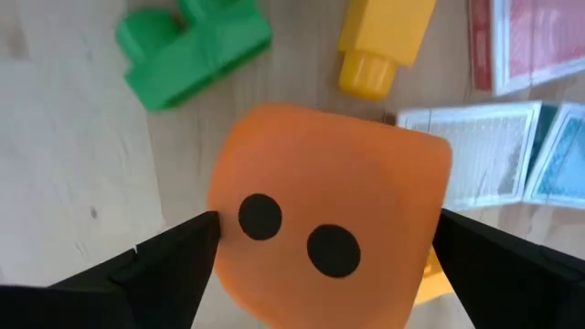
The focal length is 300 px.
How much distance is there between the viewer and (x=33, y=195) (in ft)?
0.51

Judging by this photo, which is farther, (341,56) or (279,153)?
(341,56)

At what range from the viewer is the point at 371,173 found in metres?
0.09

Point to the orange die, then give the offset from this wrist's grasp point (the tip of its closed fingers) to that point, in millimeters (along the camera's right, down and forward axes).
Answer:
(334,215), offset (2, -4, -18)

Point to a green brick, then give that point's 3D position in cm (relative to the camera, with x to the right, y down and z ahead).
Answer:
(194, 50), at (-4.0, -4.6, 11.7)

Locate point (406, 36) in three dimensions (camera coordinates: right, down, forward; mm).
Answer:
(49, -58, 130)

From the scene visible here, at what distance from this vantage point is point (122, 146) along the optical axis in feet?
0.51

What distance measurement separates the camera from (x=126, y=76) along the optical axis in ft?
0.38

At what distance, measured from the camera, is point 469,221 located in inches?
3.53

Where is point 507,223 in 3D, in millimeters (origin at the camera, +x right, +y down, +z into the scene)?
(156, 41, 215)

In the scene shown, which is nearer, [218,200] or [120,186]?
[218,200]

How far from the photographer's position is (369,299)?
3.53 inches

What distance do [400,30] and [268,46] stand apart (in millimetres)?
60

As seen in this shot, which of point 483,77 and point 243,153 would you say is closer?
point 243,153

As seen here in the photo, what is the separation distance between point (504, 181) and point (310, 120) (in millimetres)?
149

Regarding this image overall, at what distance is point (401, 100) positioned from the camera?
0.558ft

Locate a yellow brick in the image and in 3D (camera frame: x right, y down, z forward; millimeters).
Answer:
(384, 41), at (40, -56, 130)

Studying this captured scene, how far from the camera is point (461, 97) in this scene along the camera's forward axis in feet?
0.57

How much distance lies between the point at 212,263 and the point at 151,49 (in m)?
0.09
